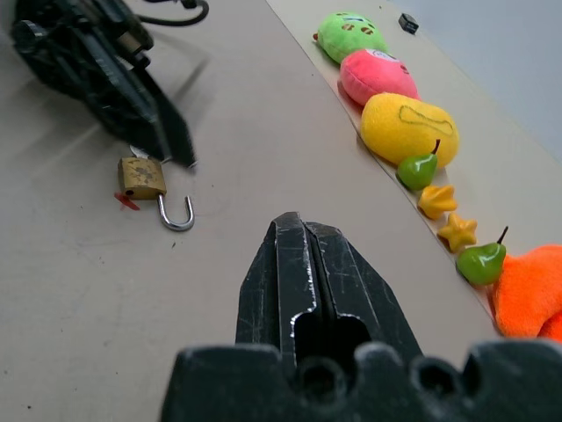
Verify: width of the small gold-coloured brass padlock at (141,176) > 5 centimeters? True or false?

false

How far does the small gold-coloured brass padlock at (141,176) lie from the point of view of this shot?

~20.0 centimeters

